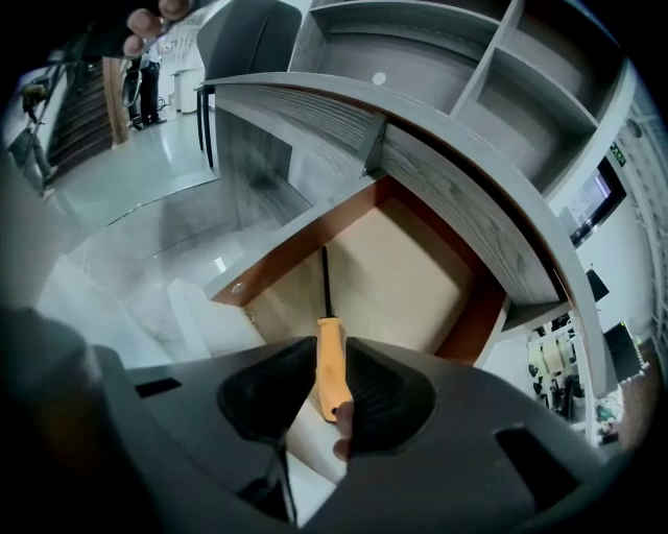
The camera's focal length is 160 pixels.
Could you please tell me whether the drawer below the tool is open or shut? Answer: It is open.
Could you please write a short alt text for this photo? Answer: A gripper holds an orange-handled screwdriver over an open drawer.
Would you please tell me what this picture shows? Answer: A wide-angle view from a gripper shows a tool with an orange handle and dark shaft held above a pulled-out drawer in a grey wood-grain cabinet, with stairs, a chair and a screen in the room around it.
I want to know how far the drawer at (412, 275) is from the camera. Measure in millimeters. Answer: 171
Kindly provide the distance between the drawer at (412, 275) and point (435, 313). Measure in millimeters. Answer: 51
